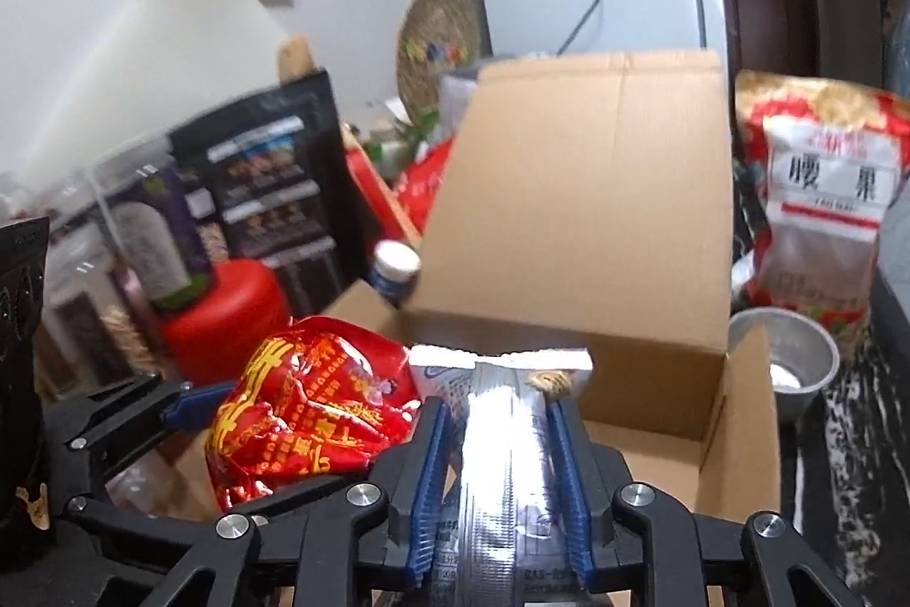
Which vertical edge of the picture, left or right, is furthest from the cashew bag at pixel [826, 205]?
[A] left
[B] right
A
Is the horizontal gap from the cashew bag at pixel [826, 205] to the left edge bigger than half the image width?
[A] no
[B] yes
B
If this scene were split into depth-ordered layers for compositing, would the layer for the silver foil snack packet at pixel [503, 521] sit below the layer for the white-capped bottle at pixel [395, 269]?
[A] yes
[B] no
B
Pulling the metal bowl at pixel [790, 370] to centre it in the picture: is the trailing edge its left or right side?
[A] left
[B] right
B
